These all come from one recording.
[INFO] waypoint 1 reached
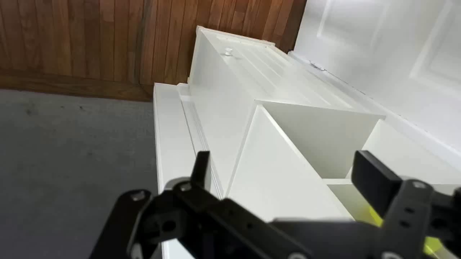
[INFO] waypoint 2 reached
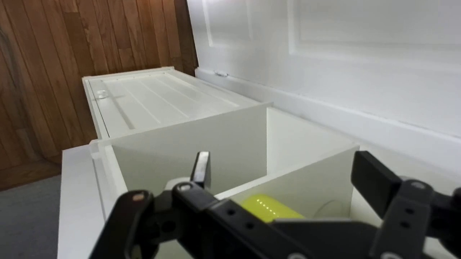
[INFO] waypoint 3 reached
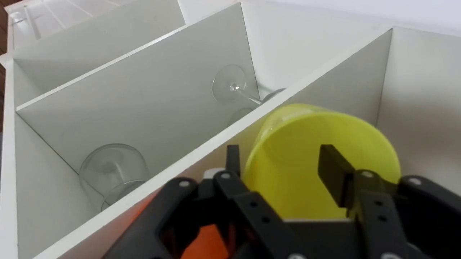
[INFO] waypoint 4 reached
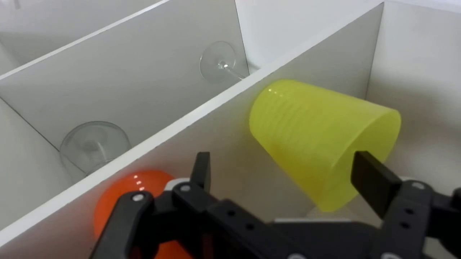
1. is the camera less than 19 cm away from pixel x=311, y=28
No.
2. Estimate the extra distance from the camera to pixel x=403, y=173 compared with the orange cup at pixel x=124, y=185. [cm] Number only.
16
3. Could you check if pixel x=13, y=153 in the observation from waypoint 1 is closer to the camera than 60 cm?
No.
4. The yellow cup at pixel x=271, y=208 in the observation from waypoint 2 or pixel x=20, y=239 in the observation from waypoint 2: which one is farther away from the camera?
pixel x=20, y=239 in the observation from waypoint 2
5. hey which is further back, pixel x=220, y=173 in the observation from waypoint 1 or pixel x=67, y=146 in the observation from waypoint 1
pixel x=67, y=146 in the observation from waypoint 1
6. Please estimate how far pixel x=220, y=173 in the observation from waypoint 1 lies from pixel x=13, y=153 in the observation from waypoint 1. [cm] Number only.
129
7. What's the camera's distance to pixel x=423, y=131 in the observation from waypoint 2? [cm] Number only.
50
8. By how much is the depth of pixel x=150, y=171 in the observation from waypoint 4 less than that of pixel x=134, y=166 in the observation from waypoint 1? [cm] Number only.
143
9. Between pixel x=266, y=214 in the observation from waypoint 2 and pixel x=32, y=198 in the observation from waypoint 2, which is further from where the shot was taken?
pixel x=32, y=198 in the observation from waypoint 2
